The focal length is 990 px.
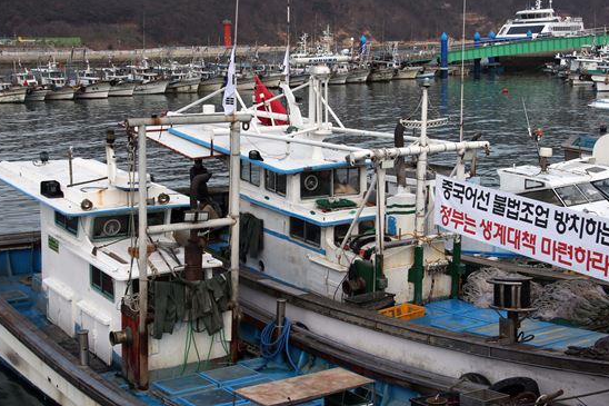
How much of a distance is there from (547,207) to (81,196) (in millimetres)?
7223

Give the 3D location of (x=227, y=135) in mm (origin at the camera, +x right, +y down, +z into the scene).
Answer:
(-1502, -1318, 19220)

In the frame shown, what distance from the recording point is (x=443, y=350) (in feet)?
45.1

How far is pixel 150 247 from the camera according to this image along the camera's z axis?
1500 cm

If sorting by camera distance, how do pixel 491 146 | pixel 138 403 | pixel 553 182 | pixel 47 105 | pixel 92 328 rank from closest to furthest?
pixel 138 403
pixel 92 328
pixel 553 182
pixel 491 146
pixel 47 105

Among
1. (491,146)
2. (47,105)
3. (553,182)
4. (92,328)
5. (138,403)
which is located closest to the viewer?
(138,403)

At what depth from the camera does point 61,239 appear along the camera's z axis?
636 inches

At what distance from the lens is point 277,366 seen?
588 inches

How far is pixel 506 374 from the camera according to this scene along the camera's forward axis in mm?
13162

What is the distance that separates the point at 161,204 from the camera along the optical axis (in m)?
15.4

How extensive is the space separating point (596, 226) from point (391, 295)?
4.00 metres

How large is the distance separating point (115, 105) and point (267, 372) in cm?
6084

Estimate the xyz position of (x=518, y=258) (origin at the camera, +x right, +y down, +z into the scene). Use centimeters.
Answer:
(441, 115, 2037)

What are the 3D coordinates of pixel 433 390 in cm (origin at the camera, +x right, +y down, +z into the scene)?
(174, 253, 1328)

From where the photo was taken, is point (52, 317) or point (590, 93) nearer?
point (52, 317)

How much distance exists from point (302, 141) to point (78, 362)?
5135 millimetres

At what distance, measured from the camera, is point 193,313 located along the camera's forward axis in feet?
47.0

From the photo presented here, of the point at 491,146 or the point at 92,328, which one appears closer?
the point at 92,328

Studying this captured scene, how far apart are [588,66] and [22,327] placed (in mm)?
70799

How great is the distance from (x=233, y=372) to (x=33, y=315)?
16.1 feet

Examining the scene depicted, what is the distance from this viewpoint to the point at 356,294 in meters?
15.6

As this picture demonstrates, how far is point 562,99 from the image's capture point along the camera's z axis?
7131 centimetres

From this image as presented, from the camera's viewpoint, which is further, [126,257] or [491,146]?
[491,146]
